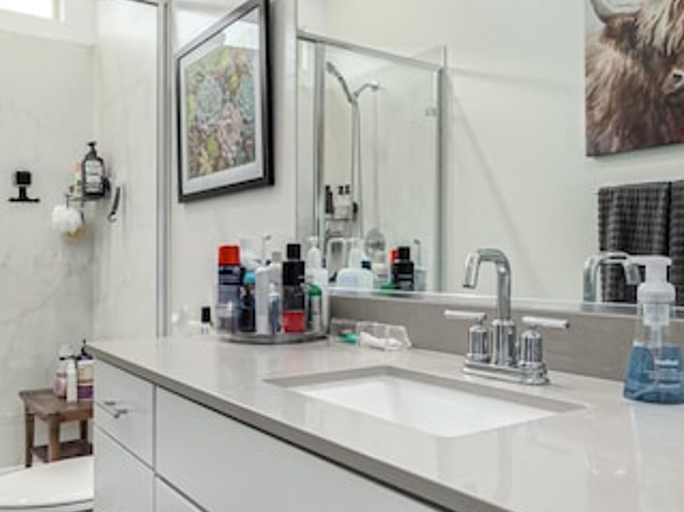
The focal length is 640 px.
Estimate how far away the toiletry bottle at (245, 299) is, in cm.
154.7
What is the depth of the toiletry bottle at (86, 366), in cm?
272.9
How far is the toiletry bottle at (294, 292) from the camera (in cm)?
149.3
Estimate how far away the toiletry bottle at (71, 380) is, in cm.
275.9
